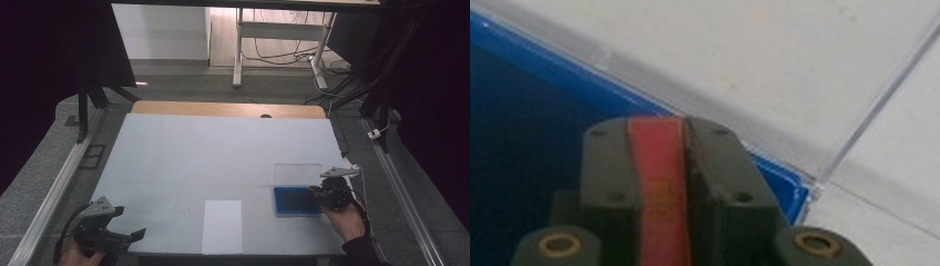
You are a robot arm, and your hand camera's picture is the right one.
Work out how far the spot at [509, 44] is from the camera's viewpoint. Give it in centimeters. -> about 14.3 centimeters
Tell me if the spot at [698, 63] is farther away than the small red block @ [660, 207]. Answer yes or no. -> yes
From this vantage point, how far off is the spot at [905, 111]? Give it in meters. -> about 0.170 meters
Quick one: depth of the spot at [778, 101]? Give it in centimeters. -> about 16.5 centimeters
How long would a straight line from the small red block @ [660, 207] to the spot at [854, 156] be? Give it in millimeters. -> about 83 millimeters
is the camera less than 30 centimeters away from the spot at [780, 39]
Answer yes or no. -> yes
